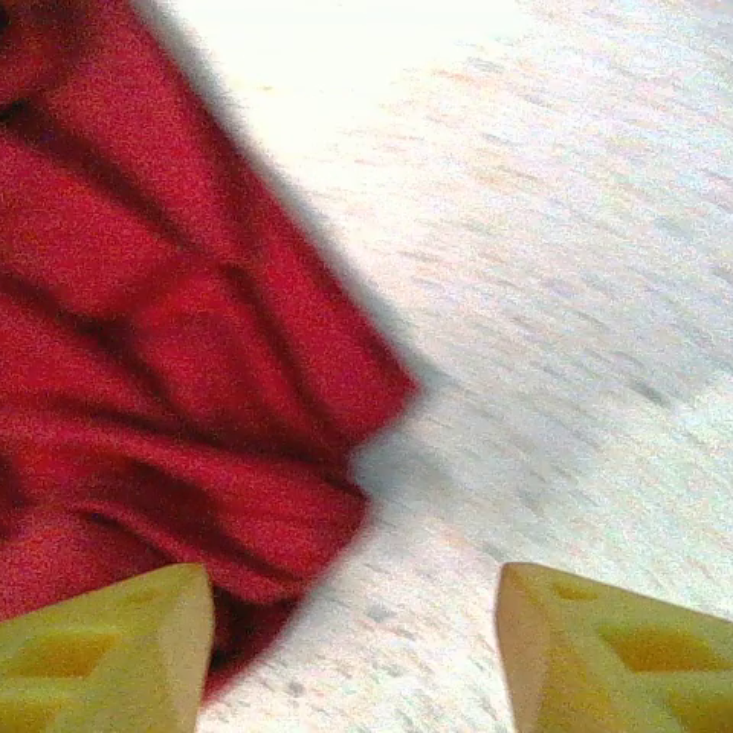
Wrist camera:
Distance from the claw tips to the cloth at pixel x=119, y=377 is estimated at 8.8 centimeters.
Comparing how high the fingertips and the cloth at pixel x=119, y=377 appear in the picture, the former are lower.
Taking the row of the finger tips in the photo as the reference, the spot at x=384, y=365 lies above it.
